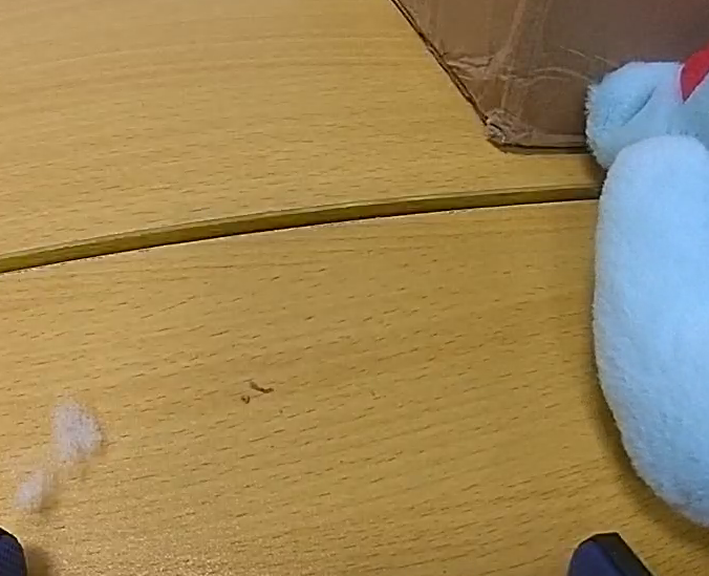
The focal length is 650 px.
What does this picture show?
A wooden tabletop with a light blue plush item on the right, part of a brown cardboard object behind it, and some white fluff and tiny dark debris on the surface.
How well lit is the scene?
Brightly and fairly evenly lit
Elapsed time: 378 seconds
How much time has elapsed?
The elapsed time is 378 seconds.
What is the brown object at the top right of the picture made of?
Cardboard
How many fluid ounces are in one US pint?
There are 16 US fluid ounces in one US pint.
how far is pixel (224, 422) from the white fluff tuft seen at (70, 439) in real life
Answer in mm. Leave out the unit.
33
